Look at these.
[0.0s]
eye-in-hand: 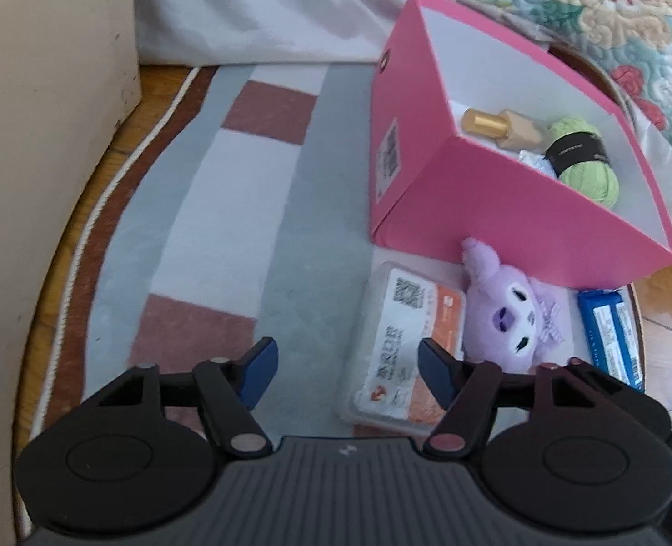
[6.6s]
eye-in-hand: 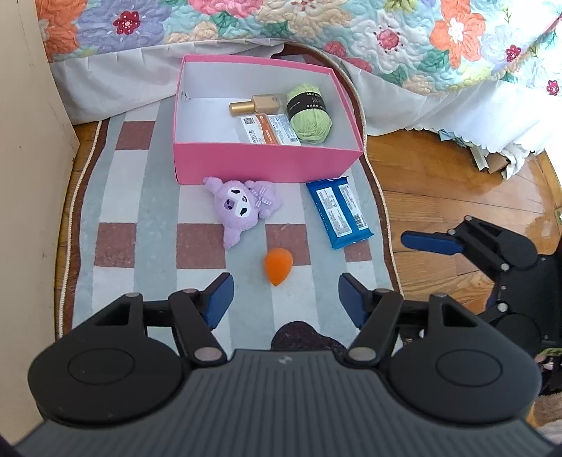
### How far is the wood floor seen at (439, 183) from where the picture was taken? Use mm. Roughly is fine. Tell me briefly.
Somewhere near 618 millimeters.

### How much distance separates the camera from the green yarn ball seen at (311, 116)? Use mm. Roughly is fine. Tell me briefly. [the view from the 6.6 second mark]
I'd say 443 millimeters.

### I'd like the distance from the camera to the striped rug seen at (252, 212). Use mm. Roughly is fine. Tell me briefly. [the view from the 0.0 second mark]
About 213 millimeters from the camera.

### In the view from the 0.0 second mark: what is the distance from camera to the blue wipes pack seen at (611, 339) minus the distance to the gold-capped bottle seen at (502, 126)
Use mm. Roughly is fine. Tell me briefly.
I'd say -48 millimeters.

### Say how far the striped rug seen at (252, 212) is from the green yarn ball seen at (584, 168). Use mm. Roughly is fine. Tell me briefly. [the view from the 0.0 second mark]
Roughly 315 millimeters in a straight line.

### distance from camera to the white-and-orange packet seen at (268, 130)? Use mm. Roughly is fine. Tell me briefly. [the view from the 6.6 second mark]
The white-and-orange packet seen at (268, 130) sits about 448 millimeters away.

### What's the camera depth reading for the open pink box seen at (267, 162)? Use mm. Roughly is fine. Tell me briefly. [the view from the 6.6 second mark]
Roughly 380 millimeters.

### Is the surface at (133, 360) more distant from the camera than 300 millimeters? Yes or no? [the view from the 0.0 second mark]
No.

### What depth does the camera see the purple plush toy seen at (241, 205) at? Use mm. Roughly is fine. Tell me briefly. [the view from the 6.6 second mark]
Estimated at 374 millimeters.

